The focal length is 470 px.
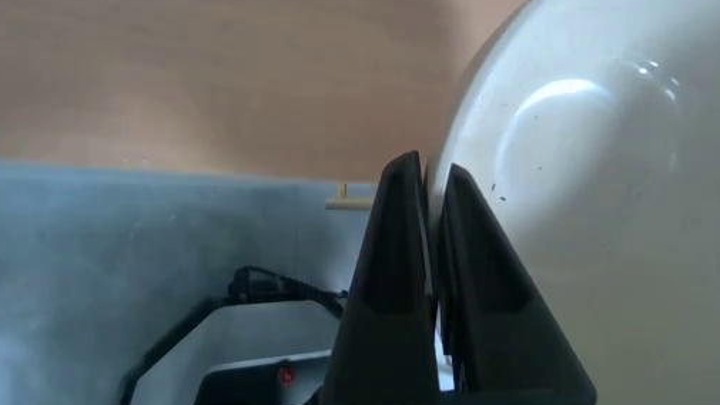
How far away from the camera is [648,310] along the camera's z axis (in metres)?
0.152

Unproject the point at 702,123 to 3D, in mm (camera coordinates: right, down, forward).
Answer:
(115, -27, 147)

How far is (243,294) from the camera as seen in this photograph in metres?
0.800

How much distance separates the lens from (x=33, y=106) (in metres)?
0.141

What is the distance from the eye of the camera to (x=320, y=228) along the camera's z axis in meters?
1.015

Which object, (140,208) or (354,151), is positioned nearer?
(354,151)

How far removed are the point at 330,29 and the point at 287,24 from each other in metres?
0.017

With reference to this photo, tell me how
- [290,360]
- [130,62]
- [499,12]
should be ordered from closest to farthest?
[130,62] < [499,12] < [290,360]

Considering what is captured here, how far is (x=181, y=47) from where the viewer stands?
0.158 meters

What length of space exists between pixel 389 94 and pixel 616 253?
0.355ft

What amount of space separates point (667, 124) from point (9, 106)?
0.206m

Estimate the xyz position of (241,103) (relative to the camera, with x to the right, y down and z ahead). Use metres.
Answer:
(-0.042, -0.035, 0.169)

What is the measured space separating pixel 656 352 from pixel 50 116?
0.670ft

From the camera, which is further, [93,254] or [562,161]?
[93,254]

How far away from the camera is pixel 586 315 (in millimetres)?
154

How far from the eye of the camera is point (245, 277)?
2.715 ft

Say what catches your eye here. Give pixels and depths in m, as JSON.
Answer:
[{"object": "bowl", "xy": [650, 190], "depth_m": 0.155}]

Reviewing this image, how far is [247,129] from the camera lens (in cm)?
17.1
